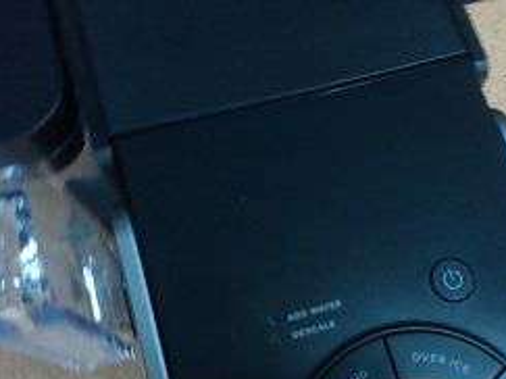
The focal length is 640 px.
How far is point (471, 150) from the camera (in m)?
0.185
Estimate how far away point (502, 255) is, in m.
0.176
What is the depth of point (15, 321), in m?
0.204
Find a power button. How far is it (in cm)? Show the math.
Pixel: (452, 278)
Edge pixels: (432, 280), (473, 280)
Size in pixels = 473 - 432 = 41 px
True size ≈ 1.1 cm
Distance from the camera = focal length × true size / size in pixels = 640 × 1.1 / 41 = 17.2 cm
